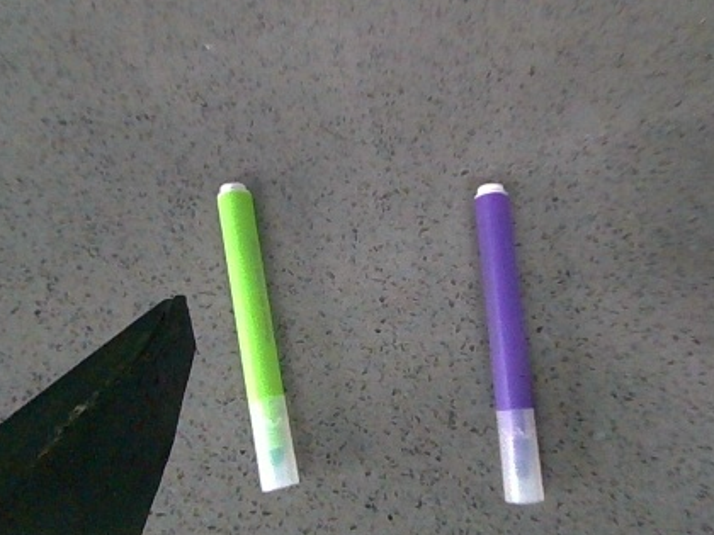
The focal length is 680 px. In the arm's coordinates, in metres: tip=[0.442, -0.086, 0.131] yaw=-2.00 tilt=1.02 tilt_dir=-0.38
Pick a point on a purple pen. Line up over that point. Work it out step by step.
Purple pen: pixel (521, 464)
Where the gripper would land: (440, 470)
Offset right in the picture ≈ 0.033 m
Offset up in the picture ≈ 0.002 m
Picture right, in the arm's axes = (cos(yaw), sin(yaw)) = (cos(-2.00), sin(-2.00)) = (-0.416, -0.909)
Picture up, in the arm's axes = (-sin(yaw), cos(yaw)) = (0.909, -0.416)
Move = offset right * picture right + offset up * picture up = 0.033 * (-0.416, -0.909) + 0.002 * (0.909, -0.416) = (-0.012, -0.031) m
New position = tip + move = (0.442, -0.086) + (-0.012, -0.031) = (0.430, -0.117) m
Distance to move = sqrt((-0.012)^2 + (-0.031)^2) = 0.033 m
Lined up already (within 0.02 m)? 0.033 >= 0.02, so no
